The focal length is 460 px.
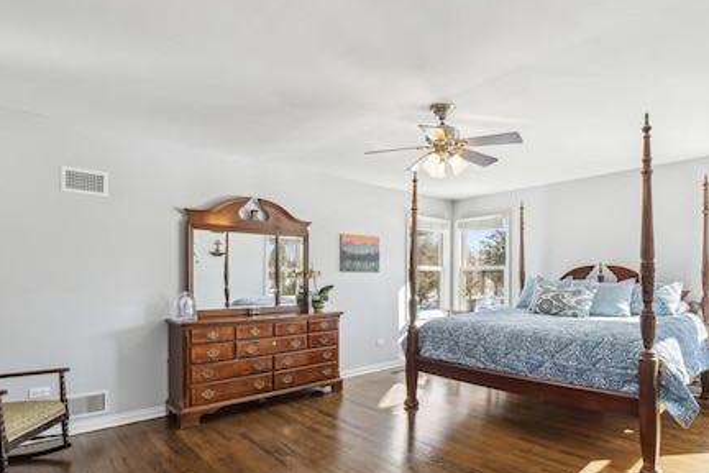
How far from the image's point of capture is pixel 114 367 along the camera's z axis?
3862mm

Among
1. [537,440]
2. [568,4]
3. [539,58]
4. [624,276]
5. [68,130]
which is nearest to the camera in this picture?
[568,4]

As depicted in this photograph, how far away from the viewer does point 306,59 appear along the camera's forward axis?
2.64m

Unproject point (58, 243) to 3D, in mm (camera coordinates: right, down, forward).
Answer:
(-2246, 78, 3698)

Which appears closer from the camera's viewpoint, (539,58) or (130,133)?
(539,58)

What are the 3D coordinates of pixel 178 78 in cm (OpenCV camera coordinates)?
(-104, -94, 295)

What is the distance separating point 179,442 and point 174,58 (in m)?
2.61

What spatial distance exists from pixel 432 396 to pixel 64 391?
3079 millimetres

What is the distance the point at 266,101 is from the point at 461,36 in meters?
1.46

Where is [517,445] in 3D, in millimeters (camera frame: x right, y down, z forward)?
(1186, 1516, 3086)

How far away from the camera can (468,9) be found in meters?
2.10

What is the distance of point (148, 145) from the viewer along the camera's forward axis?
13.8 ft

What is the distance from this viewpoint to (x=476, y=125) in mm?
3553

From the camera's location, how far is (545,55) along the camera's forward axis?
8.08ft

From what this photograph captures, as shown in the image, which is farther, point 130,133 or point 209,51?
point 130,133

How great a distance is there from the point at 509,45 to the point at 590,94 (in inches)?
36.5

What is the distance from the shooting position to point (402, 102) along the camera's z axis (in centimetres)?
317

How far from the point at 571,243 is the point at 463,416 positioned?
9.08 ft

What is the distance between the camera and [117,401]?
384cm

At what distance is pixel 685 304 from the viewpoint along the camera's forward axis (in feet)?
13.5

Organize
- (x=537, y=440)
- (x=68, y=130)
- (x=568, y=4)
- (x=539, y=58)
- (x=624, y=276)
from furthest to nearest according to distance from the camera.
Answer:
1. (x=624, y=276)
2. (x=68, y=130)
3. (x=537, y=440)
4. (x=539, y=58)
5. (x=568, y=4)

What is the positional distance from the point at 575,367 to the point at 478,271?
3564mm

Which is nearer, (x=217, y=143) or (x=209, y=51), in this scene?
(x=209, y=51)
